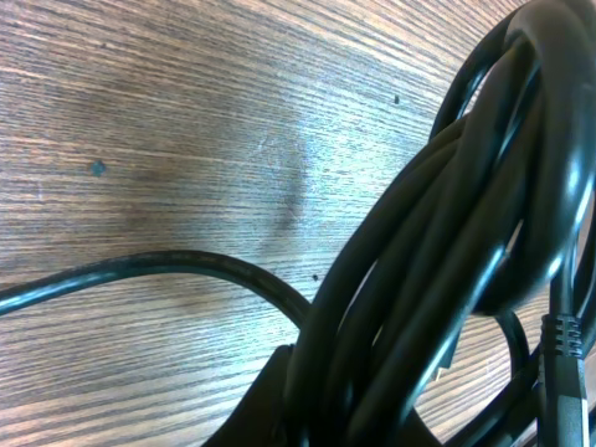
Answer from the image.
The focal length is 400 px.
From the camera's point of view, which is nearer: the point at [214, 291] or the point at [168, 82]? The point at [168, 82]
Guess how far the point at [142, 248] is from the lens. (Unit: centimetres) Around 12.3 cm
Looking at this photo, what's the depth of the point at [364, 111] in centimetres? Around 15.8 cm
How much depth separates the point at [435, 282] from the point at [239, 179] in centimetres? Around 7.1 cm
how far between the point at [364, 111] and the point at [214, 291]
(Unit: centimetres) Around 8.9 cm
